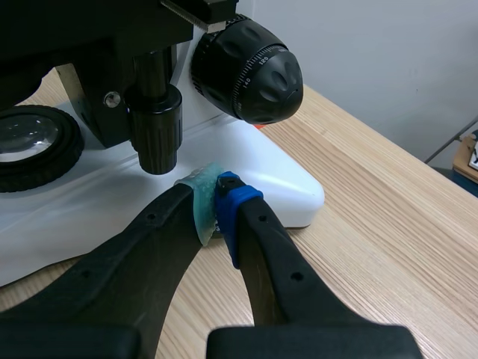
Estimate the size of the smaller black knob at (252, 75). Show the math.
Physical size ≈ 6.8 cm
Edge pixels: (200, 40), (299, 106)
Size in pixels = sqrt((299 - 200)^2 + (106 - 40)^2) = 119 px
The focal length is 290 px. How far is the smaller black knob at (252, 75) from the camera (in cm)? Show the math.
Depth = focal length * physical size / size in pixels = 290 * 6.8 / 119 = 16.6 cm
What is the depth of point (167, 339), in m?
0.182
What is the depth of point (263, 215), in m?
0.093
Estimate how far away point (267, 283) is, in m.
0.070
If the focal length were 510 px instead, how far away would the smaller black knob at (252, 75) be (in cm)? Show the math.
Depth = focal length * physical size / size in pixels = 510 * 6.8 / 119 = 29.1 cm
